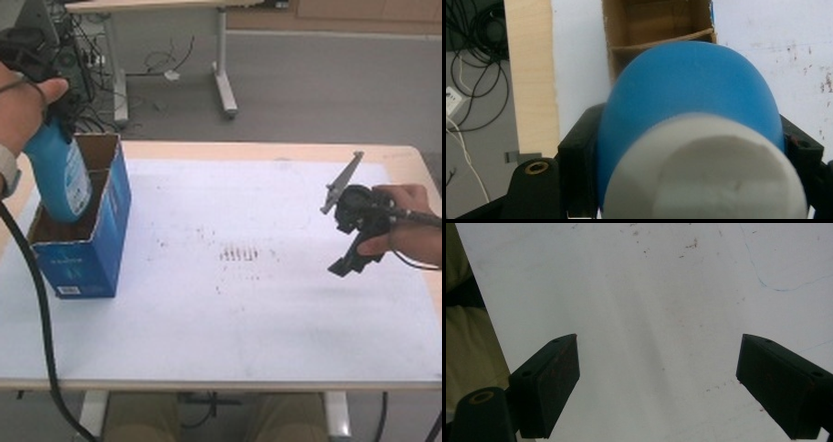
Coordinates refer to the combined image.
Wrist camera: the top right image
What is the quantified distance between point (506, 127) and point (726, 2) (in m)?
1.114

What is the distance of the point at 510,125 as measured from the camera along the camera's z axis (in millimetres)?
1158

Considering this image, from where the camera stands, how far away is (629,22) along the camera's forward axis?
0.382m

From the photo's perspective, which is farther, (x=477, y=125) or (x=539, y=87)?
(x=477, y=125)

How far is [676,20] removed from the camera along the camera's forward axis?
14.71 inches

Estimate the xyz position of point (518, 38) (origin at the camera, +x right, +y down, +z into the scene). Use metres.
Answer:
(-0.207, -0.122, 0.433)

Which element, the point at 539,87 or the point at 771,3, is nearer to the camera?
the point at 771,3

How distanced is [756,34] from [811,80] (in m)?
0.110

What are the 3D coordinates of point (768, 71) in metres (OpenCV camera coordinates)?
(0.200, -0.058, 0.365)

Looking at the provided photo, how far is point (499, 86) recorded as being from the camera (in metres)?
1.147

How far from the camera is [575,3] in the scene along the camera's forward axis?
402 millimetres

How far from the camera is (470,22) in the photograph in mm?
1096

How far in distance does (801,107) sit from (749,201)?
384 mm

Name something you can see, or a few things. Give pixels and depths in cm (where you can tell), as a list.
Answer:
- bottle (686,98)
- box (658,19): 37.7 cm

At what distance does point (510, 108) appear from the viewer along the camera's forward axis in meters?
1.151

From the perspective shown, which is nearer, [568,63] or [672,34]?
[672,34]

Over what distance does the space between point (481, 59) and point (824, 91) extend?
50.71 inches

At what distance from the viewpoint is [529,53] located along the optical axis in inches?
16.98
